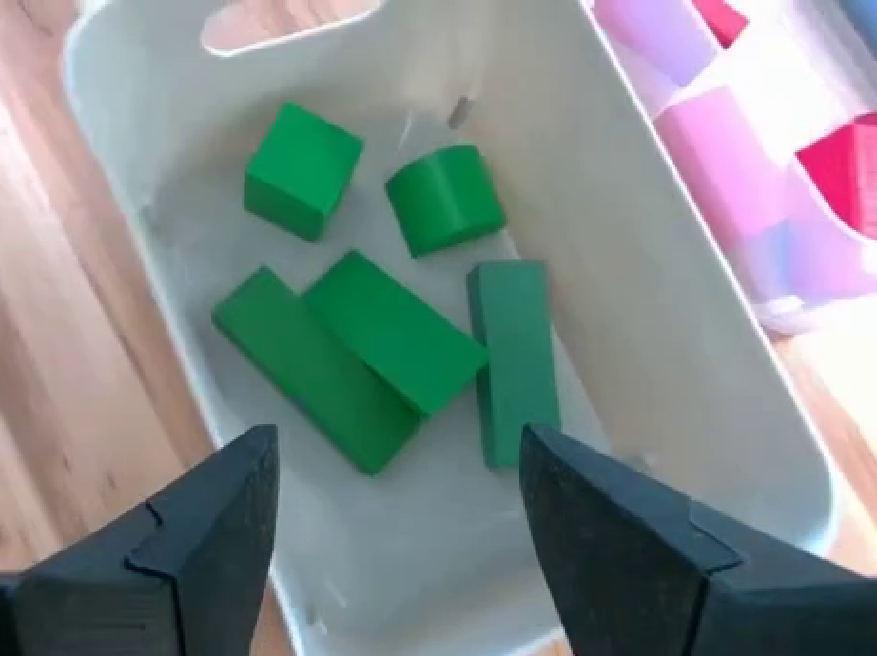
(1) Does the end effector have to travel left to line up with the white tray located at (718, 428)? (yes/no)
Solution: no
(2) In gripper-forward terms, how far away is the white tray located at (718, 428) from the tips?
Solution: 6 centimeters
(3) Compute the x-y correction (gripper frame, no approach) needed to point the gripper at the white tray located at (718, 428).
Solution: right: 10 centimeters, down: 3 centimeters
